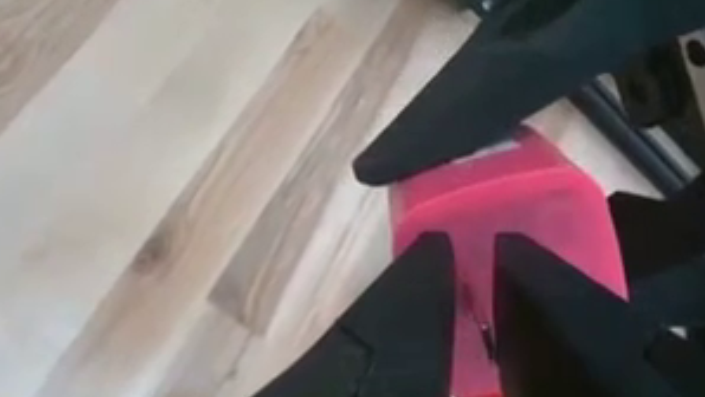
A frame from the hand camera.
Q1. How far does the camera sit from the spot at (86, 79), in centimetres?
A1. Estimated at 40.4 cm.

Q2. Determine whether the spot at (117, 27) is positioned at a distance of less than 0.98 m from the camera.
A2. yes

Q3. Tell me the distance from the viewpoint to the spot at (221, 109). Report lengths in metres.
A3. The depth is 0.441 m.

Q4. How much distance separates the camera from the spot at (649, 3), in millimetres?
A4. Roughly 135 mm.

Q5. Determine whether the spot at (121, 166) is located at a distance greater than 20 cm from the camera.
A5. yes

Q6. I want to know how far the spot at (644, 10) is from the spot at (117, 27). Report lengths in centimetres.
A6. My estimate is 33.9 cm.

